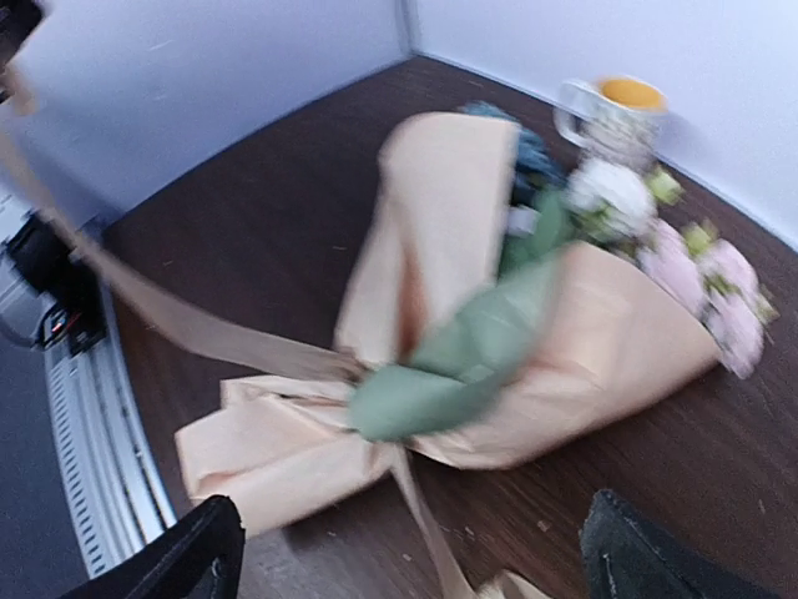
> If someone pokes the left side of the yellow-lined mug @ (x=614, y=105) from the camera's perspective, does it slide closer or farther with respect to the champagne satin ribbon @ (x=308, y=362)?
Farther
> Which way would a fan aimed from the champagne satin ribbon @ (x=308, y=362) at the yellow-lined mug @ (x=614, y=105) push the air, right or left as seen by the camera?
Right
